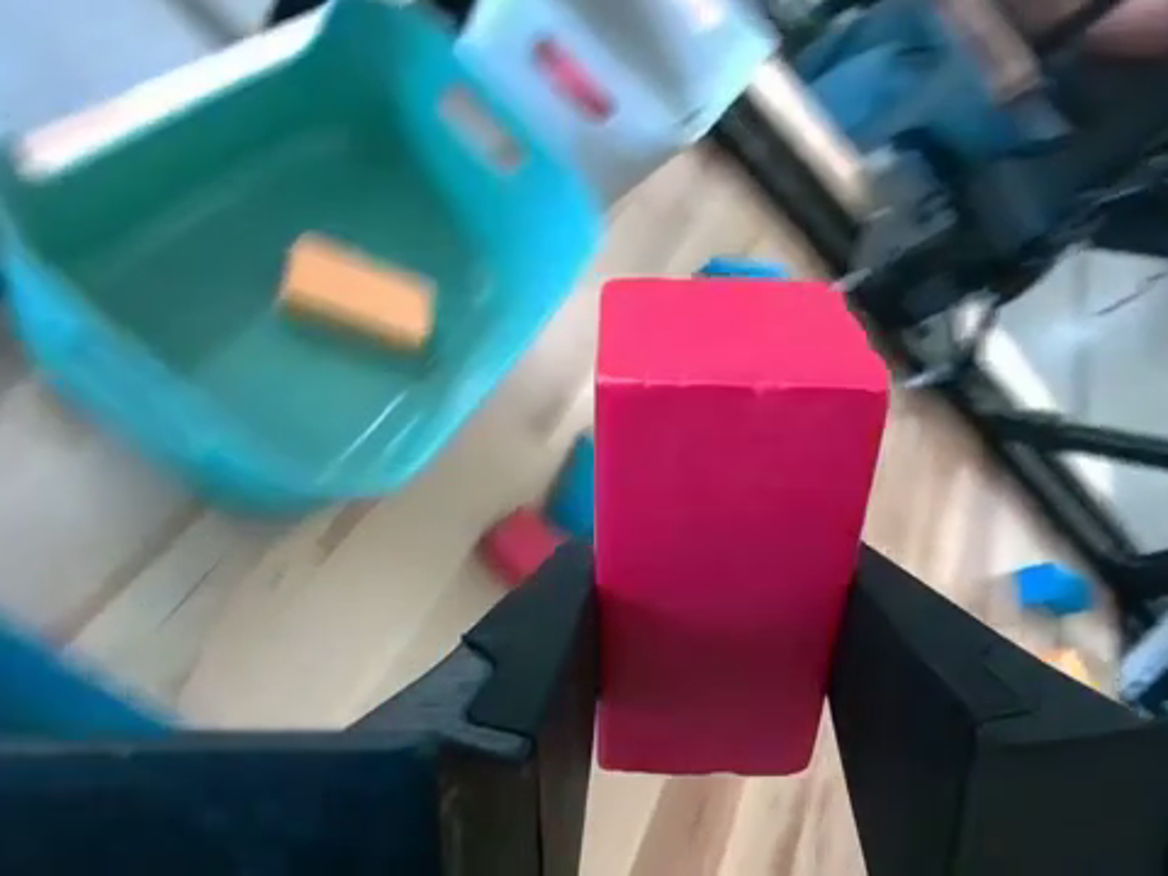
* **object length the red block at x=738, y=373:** 6.4 centimetres
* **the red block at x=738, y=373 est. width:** 2.8 centimetres
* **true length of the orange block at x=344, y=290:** 6.1 centimetres
